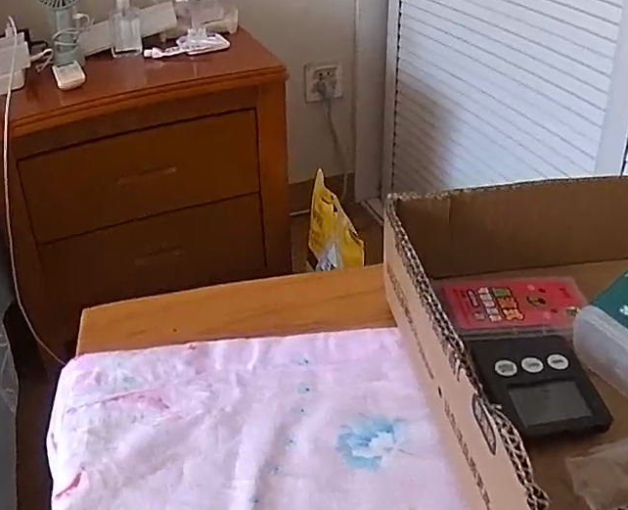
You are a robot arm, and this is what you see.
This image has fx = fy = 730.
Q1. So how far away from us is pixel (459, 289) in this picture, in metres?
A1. 0.412 metres

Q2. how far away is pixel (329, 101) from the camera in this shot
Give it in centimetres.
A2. 161.3 centimetres

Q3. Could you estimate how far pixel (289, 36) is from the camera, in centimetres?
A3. 150.8 centimetres

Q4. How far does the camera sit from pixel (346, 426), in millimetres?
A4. 358 millimetres

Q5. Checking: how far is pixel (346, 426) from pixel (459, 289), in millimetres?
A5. 108 millimetres

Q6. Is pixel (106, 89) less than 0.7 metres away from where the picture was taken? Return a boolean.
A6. false

